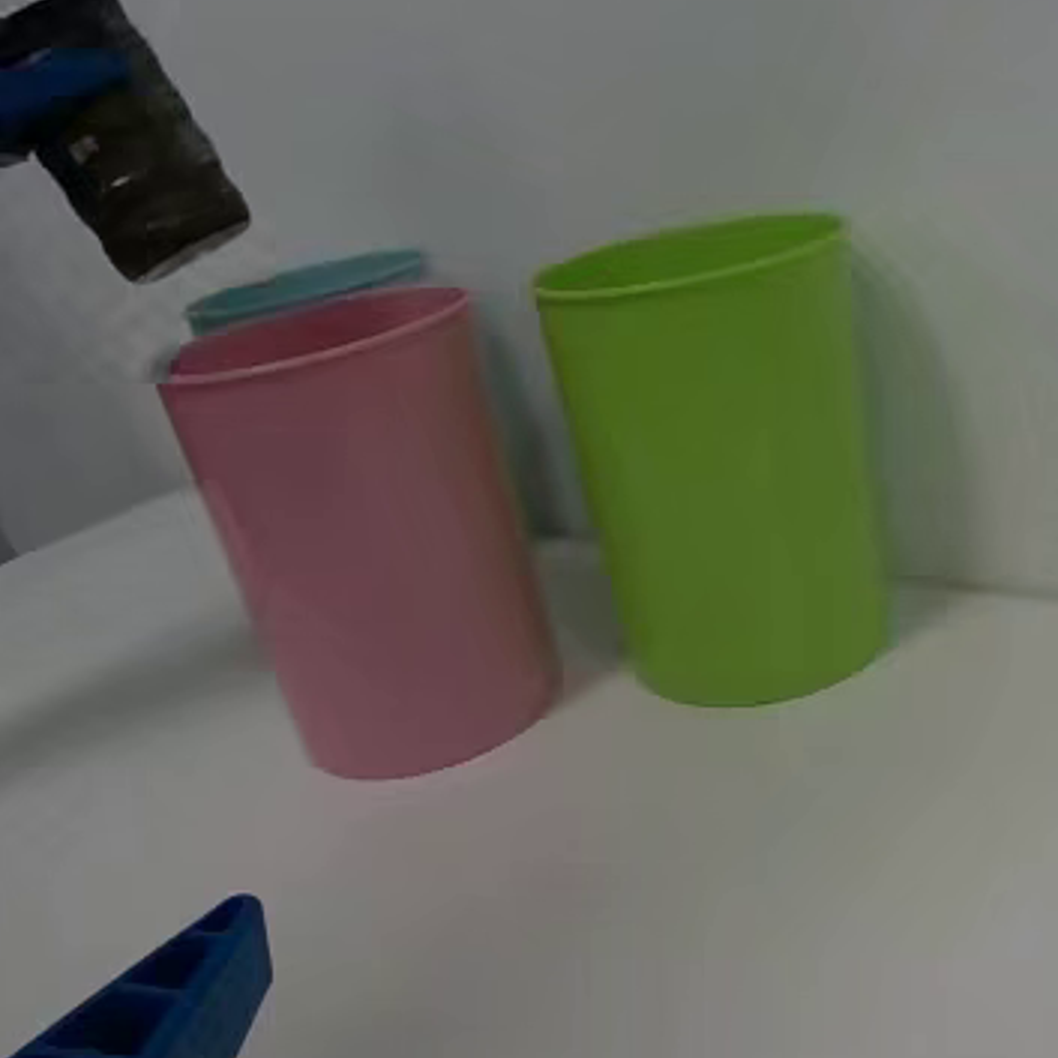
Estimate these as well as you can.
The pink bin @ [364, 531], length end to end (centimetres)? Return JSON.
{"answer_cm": 26.7}
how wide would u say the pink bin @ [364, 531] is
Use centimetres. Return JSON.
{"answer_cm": 14.1}
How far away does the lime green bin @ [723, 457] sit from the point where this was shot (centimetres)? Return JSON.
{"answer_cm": 52.9}
